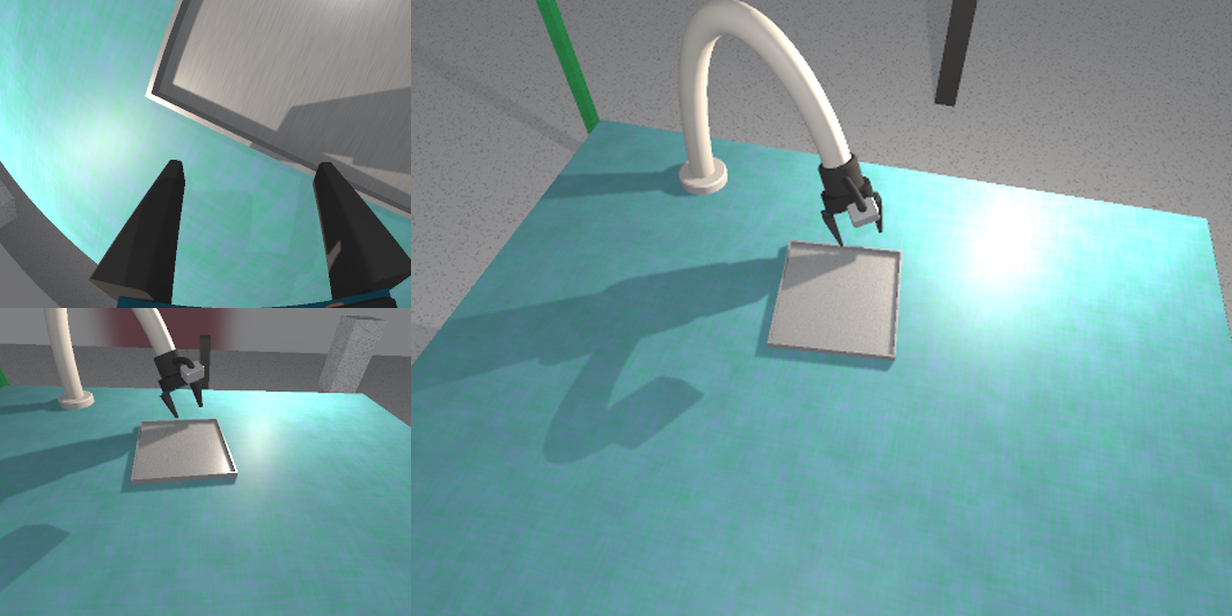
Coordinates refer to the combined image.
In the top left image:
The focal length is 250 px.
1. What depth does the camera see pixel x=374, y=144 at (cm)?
Approx. 11.1 cm
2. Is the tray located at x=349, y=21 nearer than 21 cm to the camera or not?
Yes
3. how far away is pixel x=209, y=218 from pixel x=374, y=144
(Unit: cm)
Approx. 11.5 cm
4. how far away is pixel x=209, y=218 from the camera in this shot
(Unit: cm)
Approx. 16.8 cm
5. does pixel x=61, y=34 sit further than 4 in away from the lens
Yes
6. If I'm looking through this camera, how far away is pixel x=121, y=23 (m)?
Approx. 0.140 m
